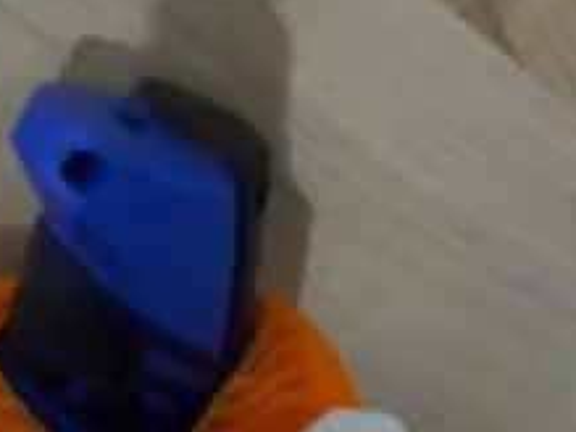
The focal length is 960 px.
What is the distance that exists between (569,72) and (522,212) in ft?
0.095

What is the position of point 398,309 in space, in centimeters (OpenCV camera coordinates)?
(2.2, 2.0, 21.1)

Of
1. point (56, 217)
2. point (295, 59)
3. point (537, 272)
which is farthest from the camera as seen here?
point (537, 272)

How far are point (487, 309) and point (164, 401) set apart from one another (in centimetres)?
7.7

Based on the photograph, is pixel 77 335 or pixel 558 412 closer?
pixel 77 335

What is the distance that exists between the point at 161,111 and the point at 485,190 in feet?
0.228

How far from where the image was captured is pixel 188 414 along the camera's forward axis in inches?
6.77

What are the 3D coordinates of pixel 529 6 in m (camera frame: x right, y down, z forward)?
(0.041, -0.037, 0.184)

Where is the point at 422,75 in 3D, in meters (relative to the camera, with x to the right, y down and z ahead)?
(0.024, -0.026, 0.187)

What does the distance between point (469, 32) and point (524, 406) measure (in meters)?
0.089

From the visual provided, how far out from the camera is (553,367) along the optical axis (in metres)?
0.223

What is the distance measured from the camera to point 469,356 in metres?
0.219

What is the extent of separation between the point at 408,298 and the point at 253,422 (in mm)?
59

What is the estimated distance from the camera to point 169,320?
167 millimetres

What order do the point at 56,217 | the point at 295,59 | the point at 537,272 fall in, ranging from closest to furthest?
the point at 56,217 < the point at 295,59 < the point at 537,272

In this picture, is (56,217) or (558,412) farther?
(558,412)

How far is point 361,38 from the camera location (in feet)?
0.598

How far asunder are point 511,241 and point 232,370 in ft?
0.220

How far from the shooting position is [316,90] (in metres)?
0.186

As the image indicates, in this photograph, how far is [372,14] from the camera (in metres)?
0.180

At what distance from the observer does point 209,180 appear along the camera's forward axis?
0.536 ft

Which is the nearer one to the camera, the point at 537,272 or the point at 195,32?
the point at 195,32

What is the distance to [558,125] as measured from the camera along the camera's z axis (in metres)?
0.196
